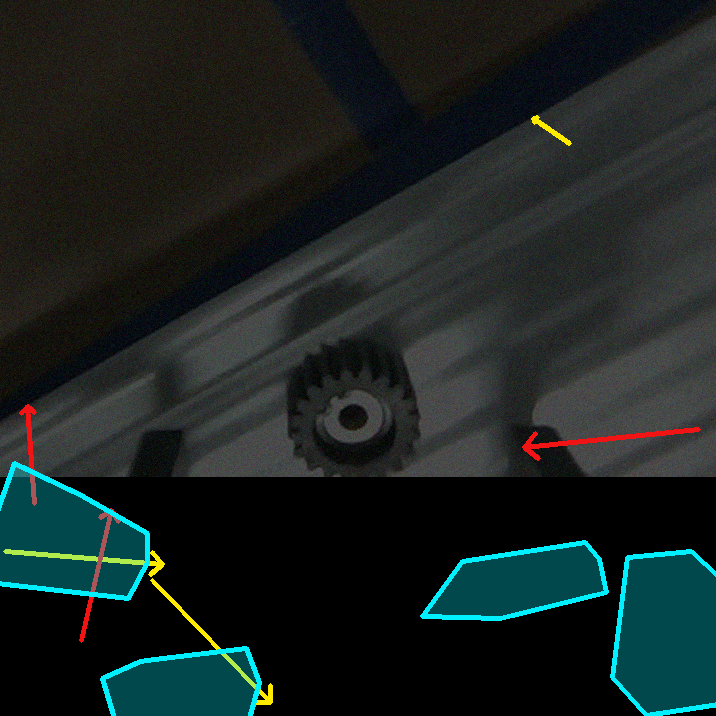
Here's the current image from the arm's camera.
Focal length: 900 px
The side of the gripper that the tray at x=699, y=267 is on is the right.
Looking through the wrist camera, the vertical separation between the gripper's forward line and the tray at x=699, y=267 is 3.9 cm up.
